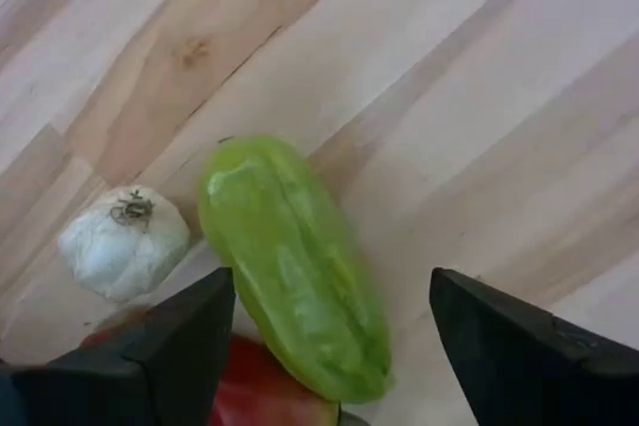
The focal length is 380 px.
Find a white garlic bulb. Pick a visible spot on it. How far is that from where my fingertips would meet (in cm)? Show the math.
Where the fingertips would meet: pixel (334, 283), depth ≈ 11.0 cm
White garlic bulb: pixel (123, 243), depth ≈ 13.5 cm
Ahead = object depth - fingertip depth = 13.5 - 11.0 = 2.5 cm
Right of the fingertips ≈ -7.2 cm
Down from the fingertips ≈ -1.0 cm
Straight-line distance = sqrt(ahead^2 + right^2 + down^2) = sqrt(2.5^2 + (-7.2)^2 + (-1.0)^2) = 7.7 cm
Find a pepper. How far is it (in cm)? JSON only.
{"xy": [270, 218], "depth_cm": 12.8}
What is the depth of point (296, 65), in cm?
15.5
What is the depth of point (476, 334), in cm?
8.3
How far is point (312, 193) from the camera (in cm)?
13.6
